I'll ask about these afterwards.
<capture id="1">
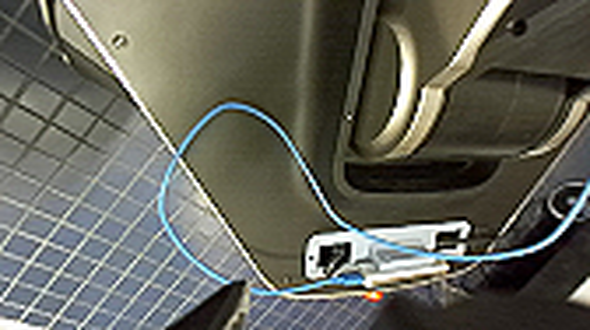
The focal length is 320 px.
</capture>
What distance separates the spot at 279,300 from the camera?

approximately 831 mm

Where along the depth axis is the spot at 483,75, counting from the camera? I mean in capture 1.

approximately 221 mm

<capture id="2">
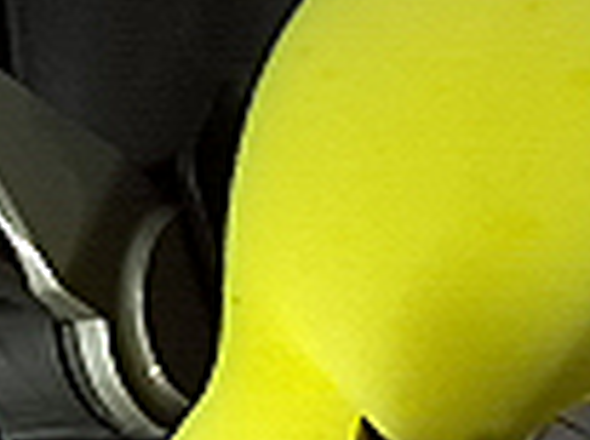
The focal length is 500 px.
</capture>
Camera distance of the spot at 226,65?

approximately 275 mm

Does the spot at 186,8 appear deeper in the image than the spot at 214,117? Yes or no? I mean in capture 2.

yes

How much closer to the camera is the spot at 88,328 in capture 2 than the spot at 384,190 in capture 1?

100 mm

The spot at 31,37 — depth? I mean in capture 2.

approximately 387 mm

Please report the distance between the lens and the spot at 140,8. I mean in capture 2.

approximately 338 mm

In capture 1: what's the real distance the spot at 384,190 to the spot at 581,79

approximately 177 mm

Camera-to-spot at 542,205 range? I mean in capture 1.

approximately 1015 mm

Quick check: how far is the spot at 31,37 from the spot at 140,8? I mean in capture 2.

approximately 107 mm

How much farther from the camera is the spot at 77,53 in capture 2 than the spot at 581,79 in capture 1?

122 mm

